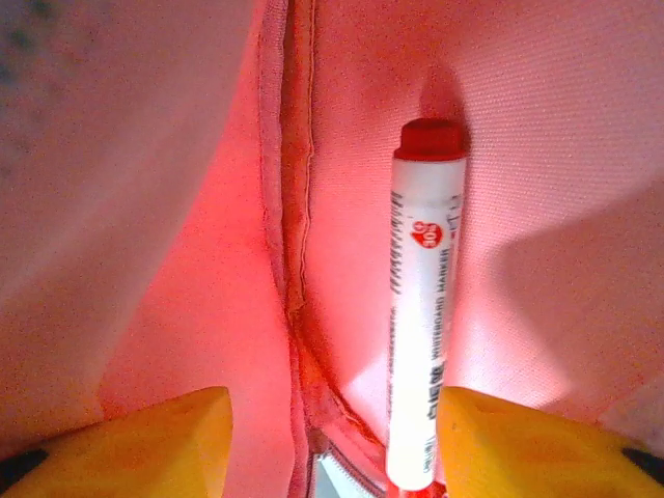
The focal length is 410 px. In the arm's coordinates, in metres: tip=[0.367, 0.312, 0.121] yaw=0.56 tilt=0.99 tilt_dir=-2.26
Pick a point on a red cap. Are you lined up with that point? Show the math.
Red cap: pixel (431, 140)
Spot straight below the gripper: (400, 364)
Offset right in the image ≈ -0.014 m (measured in the arm's xy plane; from this camera angle, the point appears right of the landing spot)
Offset up in the image ≈ 0.050 m
Image right, in the arm's axes = (cos(yaw), sin(yaw)) = (cos(0.56), sin(0.56)) = (0.847, 0.531)
Image up, in the arm's axes = (-sin(yaw), cos(yaw)) = (-0.531, 0.847)
Move = offset right · image right + offset up · image up = -0.014 · (0.847, 0.531) + 0.050 · (-0.531, 0.847) = (-0.038, 0.035) m
New position = tip + move = (0.367, 0.312) + (-0.038, 0.035) = (0.329, 0.347) m
Distance to move = √((-0.038)² + 0.035²) = 0.052 m
Lined up (within 0.02 m)? 0.052 ≥ 0.02, so no
